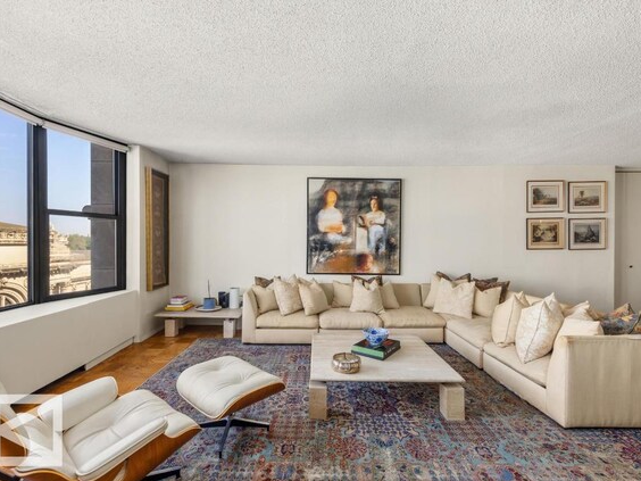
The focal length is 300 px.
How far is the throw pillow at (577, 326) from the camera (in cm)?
225.4
